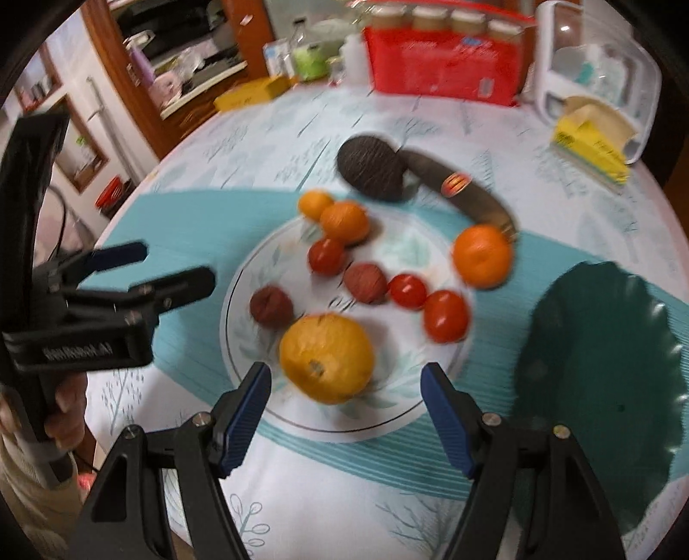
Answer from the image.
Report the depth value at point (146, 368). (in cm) 19.7 centimeters
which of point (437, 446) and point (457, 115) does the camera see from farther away Point (457, 115)
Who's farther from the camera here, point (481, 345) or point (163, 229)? Point (163, 229)
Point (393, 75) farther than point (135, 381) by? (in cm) 15.4 centimeters
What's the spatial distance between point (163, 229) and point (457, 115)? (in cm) 48.0 centimeters
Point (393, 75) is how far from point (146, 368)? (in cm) 56.7 centimeters
